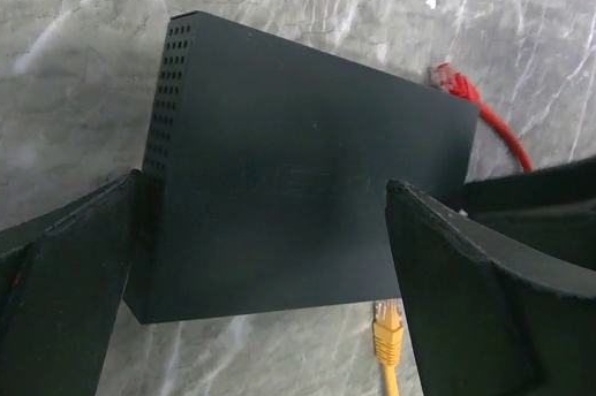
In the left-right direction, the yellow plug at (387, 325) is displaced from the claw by 0.061m to the right.
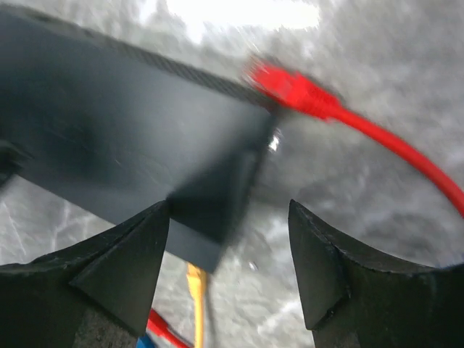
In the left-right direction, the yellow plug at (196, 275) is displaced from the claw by 0.021m to the left.
